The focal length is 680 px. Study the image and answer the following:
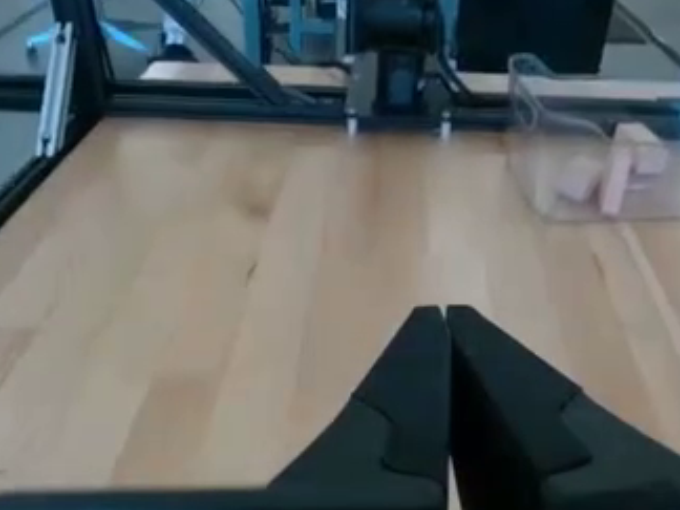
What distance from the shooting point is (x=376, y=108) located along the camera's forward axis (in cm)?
78.2

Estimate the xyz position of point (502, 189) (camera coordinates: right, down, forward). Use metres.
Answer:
(0.160, -0.064, 0.655)

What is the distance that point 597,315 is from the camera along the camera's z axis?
49.9 cm

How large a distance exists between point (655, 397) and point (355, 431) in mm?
426

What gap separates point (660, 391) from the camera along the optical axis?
435 mm

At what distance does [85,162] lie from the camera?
2.292 ft

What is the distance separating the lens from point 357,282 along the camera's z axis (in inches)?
21.02

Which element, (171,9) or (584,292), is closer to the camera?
(584,292)

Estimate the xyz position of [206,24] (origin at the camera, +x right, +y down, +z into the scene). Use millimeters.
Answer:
(-144, -251, 737)

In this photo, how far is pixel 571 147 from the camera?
624mm

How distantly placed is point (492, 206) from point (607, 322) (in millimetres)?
175

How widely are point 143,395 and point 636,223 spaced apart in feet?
1.461

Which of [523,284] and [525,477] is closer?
[525,477]

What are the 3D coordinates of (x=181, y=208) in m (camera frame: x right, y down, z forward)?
(-0.142, -0.042, 0.623)

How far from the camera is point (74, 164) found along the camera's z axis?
69.5cm

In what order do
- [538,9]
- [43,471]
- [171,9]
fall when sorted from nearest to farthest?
[43,471] < [171,9] < [538,9]

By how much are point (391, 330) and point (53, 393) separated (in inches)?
8.83

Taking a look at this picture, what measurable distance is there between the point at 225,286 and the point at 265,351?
0.081m

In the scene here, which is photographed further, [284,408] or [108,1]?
[108,1]

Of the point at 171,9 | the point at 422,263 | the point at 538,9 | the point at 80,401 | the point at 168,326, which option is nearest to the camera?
the point at 80,401

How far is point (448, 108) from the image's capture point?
0.781m

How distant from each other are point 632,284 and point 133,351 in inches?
15.03

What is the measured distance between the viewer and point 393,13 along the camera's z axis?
73.0cm
